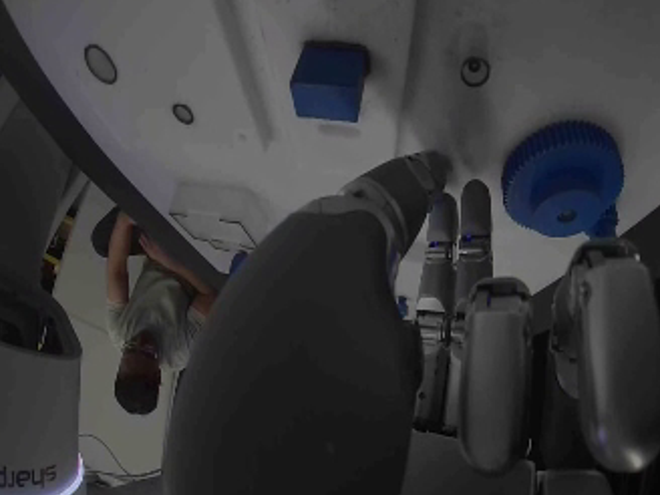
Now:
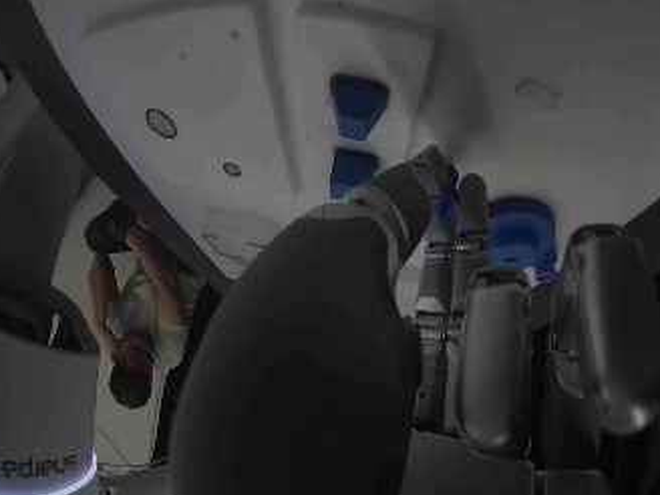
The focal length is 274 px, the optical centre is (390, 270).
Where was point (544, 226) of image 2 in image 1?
[608, 160]
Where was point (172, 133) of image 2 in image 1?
[113, 76]
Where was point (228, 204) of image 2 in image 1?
[195, 171]
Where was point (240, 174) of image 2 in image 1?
[193, 118]
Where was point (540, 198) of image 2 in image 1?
[601, 122]
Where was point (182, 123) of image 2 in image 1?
[120, 61]
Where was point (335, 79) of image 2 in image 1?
out of view
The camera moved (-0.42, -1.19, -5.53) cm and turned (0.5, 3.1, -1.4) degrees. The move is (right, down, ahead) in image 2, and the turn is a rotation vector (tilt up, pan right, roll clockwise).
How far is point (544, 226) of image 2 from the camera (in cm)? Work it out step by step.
In image 1: (608, 160)
Lens distortion: too large to triangulate
Estimated depth ≈ 15.3 cm
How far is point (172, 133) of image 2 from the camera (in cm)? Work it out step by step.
In image 1: (113, 76)
Lens distortion: too large to triangulate
Estimated depth ≈ 12.6 cm
